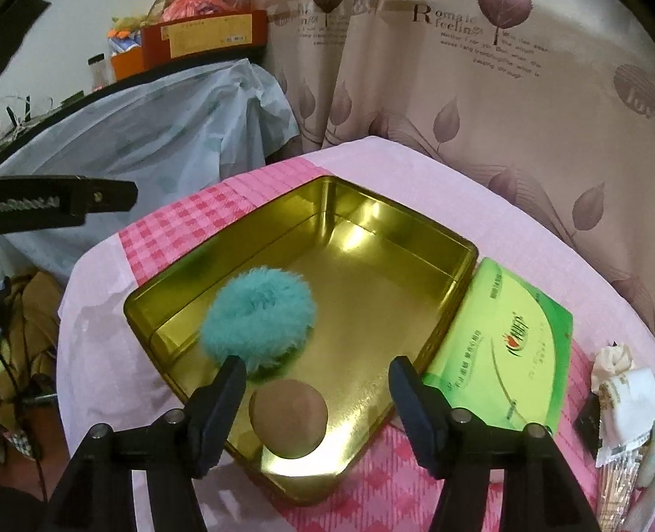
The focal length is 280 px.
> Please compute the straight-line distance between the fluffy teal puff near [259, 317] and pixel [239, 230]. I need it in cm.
Roughly 8.7 cm.
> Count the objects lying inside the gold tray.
There are two objects in the gold tray.
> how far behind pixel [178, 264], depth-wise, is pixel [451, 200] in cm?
Roughly 18.1 cm.
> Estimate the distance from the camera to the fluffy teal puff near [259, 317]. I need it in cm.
Roughly 17.7 cm.
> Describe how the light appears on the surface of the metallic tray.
The light makes bright, glossy reflections on the tray's shiny surface.
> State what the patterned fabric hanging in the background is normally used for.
Covering a window or screening a space
